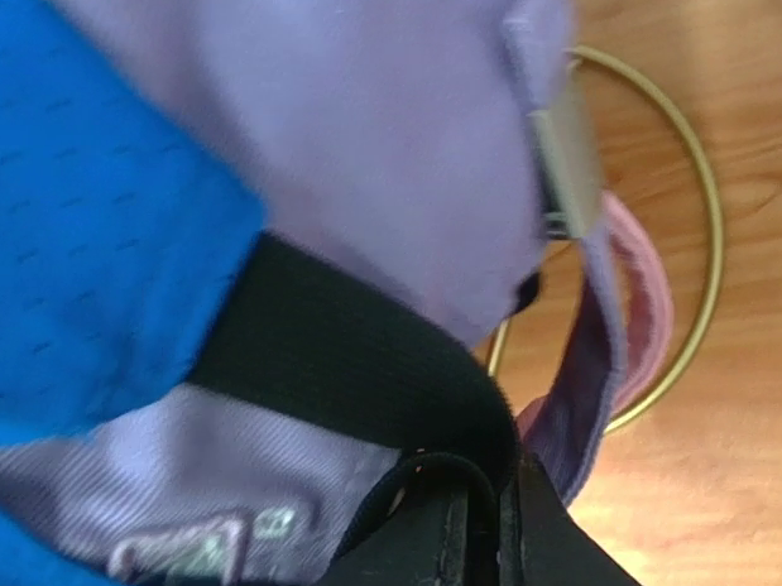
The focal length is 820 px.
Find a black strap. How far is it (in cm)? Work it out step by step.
Location: (344, 351)
Edge pixels: (345, 434), (407, 310)
Size in pixels = √((407 - 345)² + (434 - 310)²) = 139 px
Physical size ≈ 2.0 cm
Depth = focal length × physical size / size in pixels = 820 × 2.0 / 139 = 11.8 cm
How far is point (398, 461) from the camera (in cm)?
12.6
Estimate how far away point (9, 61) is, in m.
0.098
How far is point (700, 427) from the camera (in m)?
0.274
